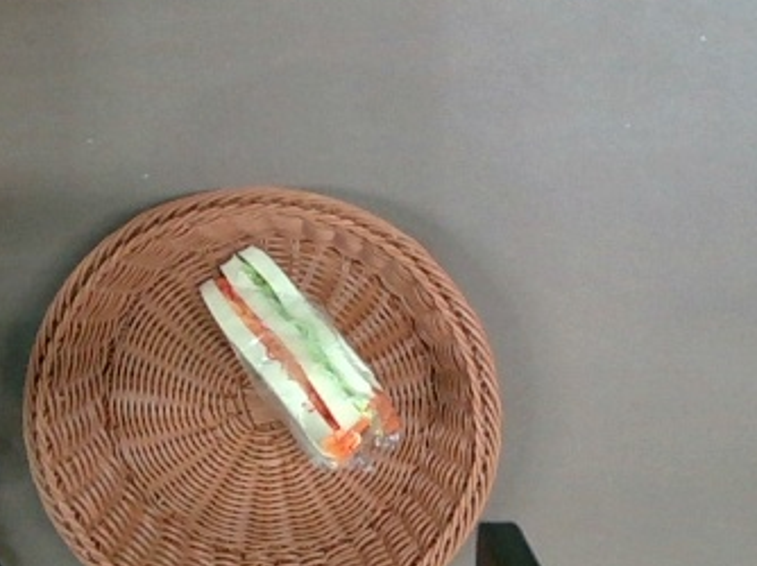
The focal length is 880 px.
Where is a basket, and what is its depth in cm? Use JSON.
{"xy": [141, 512], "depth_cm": 58.0}
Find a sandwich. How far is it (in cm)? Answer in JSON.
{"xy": [300, 356], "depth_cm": 49.0}
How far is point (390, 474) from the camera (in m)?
0.580
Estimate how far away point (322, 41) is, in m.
0.566
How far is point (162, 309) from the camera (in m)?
0.573
